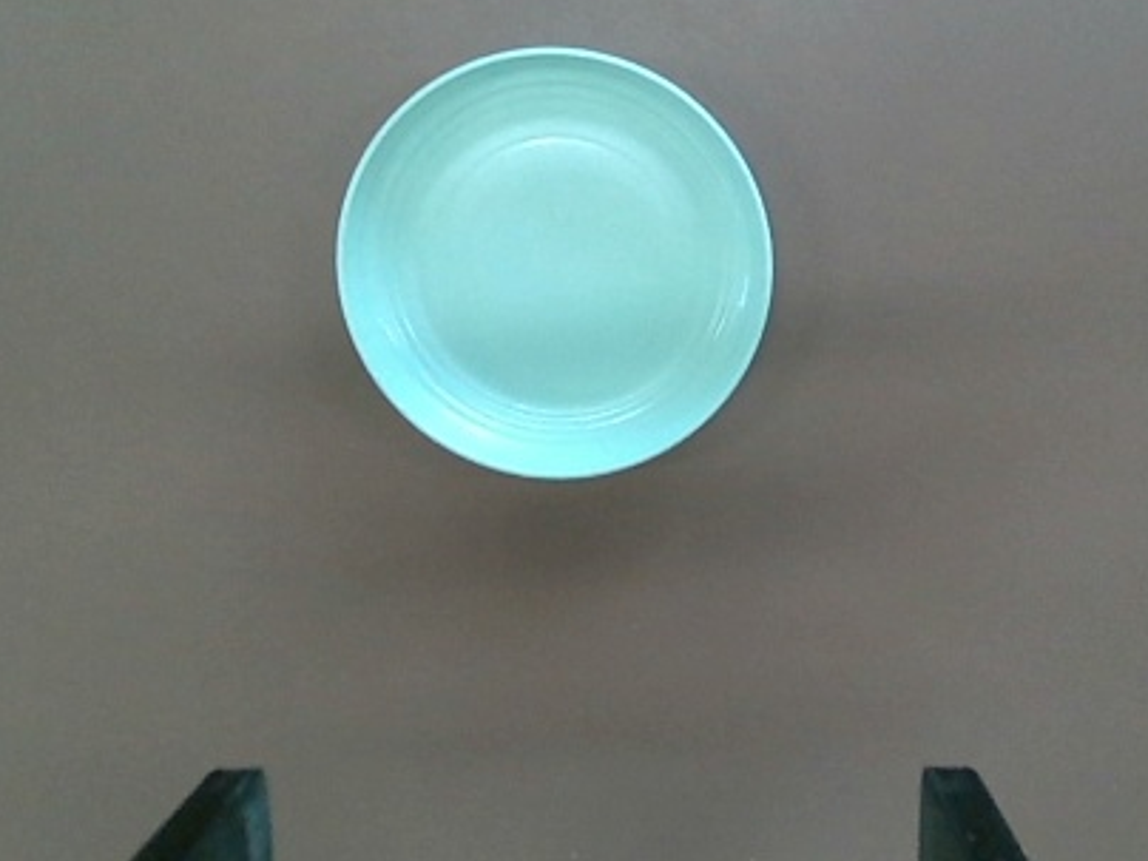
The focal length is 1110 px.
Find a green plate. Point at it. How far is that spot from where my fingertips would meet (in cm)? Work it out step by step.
Where the fingertips would meet: pixel (598, 792), depth ≈ 16.4 cm
Green plate: pixel (555, 248), depth ≈ 52.2 cm
Ahead = object depth - fingertip depth = 52.2 - 16.4 = 35.8 cm
Right of the fingertips ≈ -4.3 cm
Down from the fingertips ≈ -12.2 cm
Total distance = √(ahead² + right² + down²) = √(35.8² + (-4.3)² + (-12.2)²) = 38.1 cm
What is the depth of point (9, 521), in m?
0.553
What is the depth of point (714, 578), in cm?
56.6
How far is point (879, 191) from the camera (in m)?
0.521
